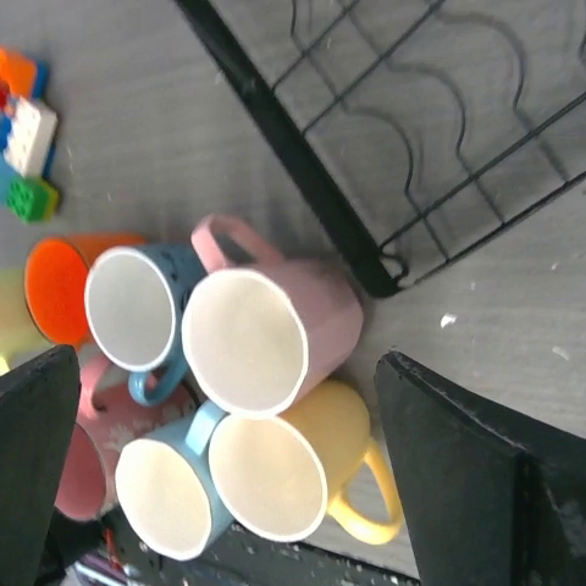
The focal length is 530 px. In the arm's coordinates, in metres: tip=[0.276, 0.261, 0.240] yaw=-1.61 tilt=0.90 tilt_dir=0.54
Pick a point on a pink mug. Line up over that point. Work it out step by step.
Pink mug: pixel (115, 420)
Spot straight below the gripper: (433, 280)
Offset right in the image ~ -0.199 m
Offset up in the image ~ -0.109 m
Image right, in the arm's axes = (cos(yaw), sin(yaw)) = (cos(-1.61), sin(-1.61)) = (-0.039, -0.999)
Image up, in the arm's axes = (-sin(yaw), cos(yaw)) = (0.999, -0.039)
Move = offset right * image right + offset up * image up = -0.199 * (-0.039, -0.999) + (-0.109) * (0.999, -0.039) = (-0.101, 0.203) m
New position = tip + move = (0.276, 0.261) + (-0.101, 0.203) = (0.175, 0.464) m
Distance to move = sqrt((-0.101)**2 + 0.203**2) = 0.227 m
Lined up before the move (within 0.02 m)? 0.227 >= 0.02, so no
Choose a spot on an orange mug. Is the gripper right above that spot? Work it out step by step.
Orange mug: pixel (61, 256)
Spot straight below the gripper: (433, 280)
Offset right in the image ~ -0.265 m
Offset up in the image ~ 0.009 m
Image right, in the arm's axes = (cos(yaw), sin(yaw)) = (cos(-1.61), sin(-1.61)) = (-0.039, -0.999)
Image up, in the arm's axes = (-sin(yaw), cos(yaw)) = (0.999, -0.039)
Move = offset right * image right + offset up * image up = -0.265 * (-0.039, -0.999) + 0.009 * (0.999, -0.039) = (0.019, 0.264) m
New position = tip + move = (0.276, 0.261) + (0.019, 0.264) = (0.295, 0.525) m
Distance to move = sqrt(0.019**2 + 0.264**2) = 0.265 m
Lined up (within 0.02 m)? 0.265 >= 0.02, so no
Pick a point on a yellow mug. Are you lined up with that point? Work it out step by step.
Yellow mug: pixel (287, 458)
Spot straight below the gripper: (433, 280)
Offset right in the image ~ -0.053 m
Offset up in the image ~ -0.098 m
Image right, in the arm's axes = (cos(yaw), sin(yaw)) = (cos(-1.61), sin(-1.61)) = (-0.039, -0.999)
Image up, in the arm's axes = (-sin(yaw), cos(yaw)) = (0.999, -0.039)
Move = offset right * image right + offset up * image up = -0.053 * (-0.039, -0.999) + (-0.098) * (0.999, -0.039) = (-0.096, 0.057) m
New position = tip + move = (0.276, 0.261) + (-0.096, 0.057) = (0.180, 0.318) m
Distance to move = sqrt((-0.096)**2 + 0.057**2) = 0.112 m
Lined up (within 0.02 m)? 0.112 >= 0.02, so no
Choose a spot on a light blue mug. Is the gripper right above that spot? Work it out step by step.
Light blue mug: pixel (180, 518)
Spot straight below the gripper: (433, 280)
Offset right in the image ~ -0.126 m
Offset up in the image ~ -0.156 m
Image right, in the arm's axes = (cos(yaw), sin(yaw)) = (cos(-1.61), sin(-1.61)) = (-0.039, -0.999)
Image up, in the arm's axes = (-sin(yaw), cos(yaw)) = (0.999, -0.039)
Move = offset right * image right + offset up * image up = -0.126 * (-0.039, -0.999) + (-0.156) * (0.999, -0.039) = (-0.151, 0.132) m
New position = tip + move = (0.276, 0.261) + (-0.151, 0.132) = (0.125, 0.393) m
Distance to move = sqrt((-0.151)**2 + 0.132**2) = 0.201 m
Lined up (within 0.02 m)? 0.201 >= 0.02, so no
